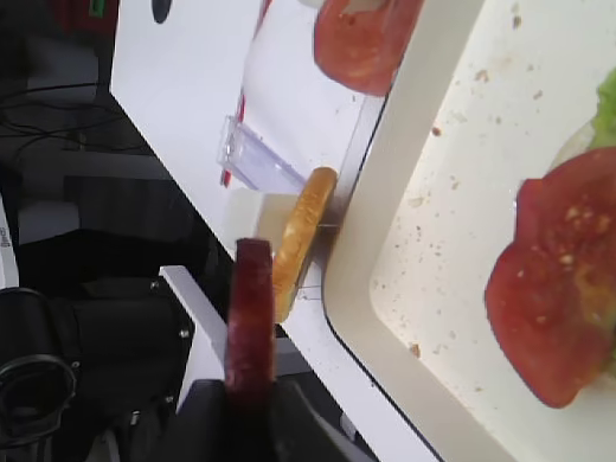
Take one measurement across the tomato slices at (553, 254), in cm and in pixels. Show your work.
Real size ≈ 7.9 cm
Edges: (553, 168), (553, 408)
Apparent size = 408 - 168 = 240 px
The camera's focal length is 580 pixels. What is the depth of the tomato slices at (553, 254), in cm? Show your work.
Depth = focal length × real size / apparent size = 580 × 7.9 / 240 = 19.1 cm
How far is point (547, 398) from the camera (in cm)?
19.5
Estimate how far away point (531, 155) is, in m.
0.23
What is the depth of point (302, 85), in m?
0.36
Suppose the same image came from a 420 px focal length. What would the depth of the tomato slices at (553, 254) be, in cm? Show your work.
Depth = focal length × real size / apparent size = 420 × 7.9 / 240 = 13.8 cm
